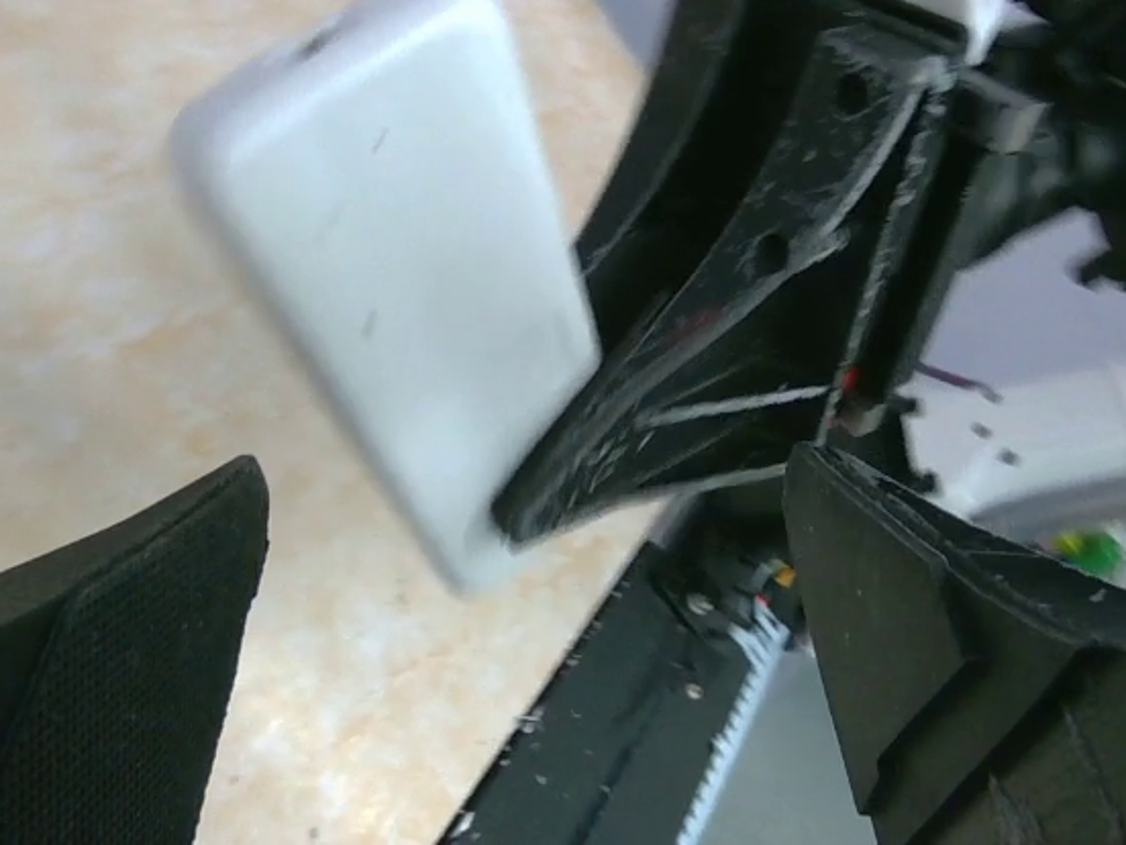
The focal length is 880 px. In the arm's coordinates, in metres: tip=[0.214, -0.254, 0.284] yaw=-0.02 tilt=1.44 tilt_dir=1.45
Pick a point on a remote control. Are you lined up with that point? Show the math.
Remote control: at (394, 254)
Where the gripper would land if lowered straight down: (95, 685)
Offset right in the picture ≈ -0.034 m (as if seen from straight overhead; perspective puts the point's pixel right of the landing spot)
Offset up in the picture ≈ 0.027 m
Picture right, in the arm's axes = (cos(yaw), sin(yaw)) = (cos(-0.02), sin(-0.02)) = (1.000, -0.020)
Picture up, in the arm's axes = (-sin(yaw), cos(yaw)) = (0.020, 1.000)
Move = offset right * picture right + offset up * picture up = -0.034 * (1.000, -0.020) + 0.027 * (0.020, 1.000) = (-0.033, 0.028) m
Goal = tip + move = (0.214, -0.254) + (-0.033, 0.028) = (0.181, -0.226) m
Distance to move = sqrt((-0.033)^2 + 0.028^2) = 0.043 m
Lined up (within 0.02 m)? 0.043 >= 0.02, so no
